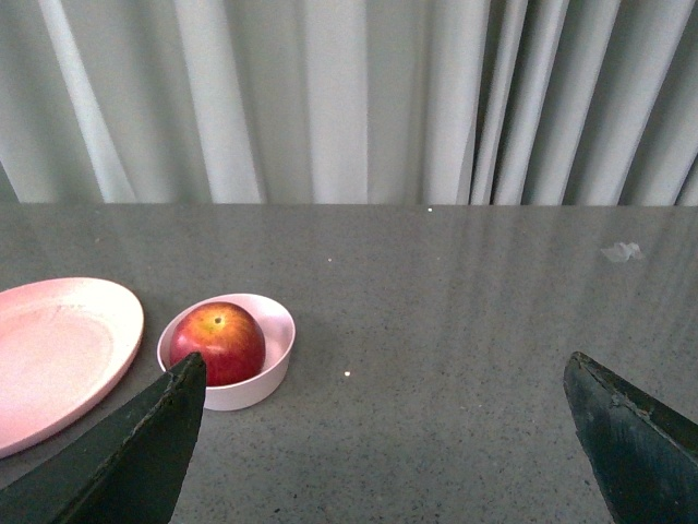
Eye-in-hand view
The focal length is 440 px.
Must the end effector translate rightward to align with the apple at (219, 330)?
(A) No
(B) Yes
A
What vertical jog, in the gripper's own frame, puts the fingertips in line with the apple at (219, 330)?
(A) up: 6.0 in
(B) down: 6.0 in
B
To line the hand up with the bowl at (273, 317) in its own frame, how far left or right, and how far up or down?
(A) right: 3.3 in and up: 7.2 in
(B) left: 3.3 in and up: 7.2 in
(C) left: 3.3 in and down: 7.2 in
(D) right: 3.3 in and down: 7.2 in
C
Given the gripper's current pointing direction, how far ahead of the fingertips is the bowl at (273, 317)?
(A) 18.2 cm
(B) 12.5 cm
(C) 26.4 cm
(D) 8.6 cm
C
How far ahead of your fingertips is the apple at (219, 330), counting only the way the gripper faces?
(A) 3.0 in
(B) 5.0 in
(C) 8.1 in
C
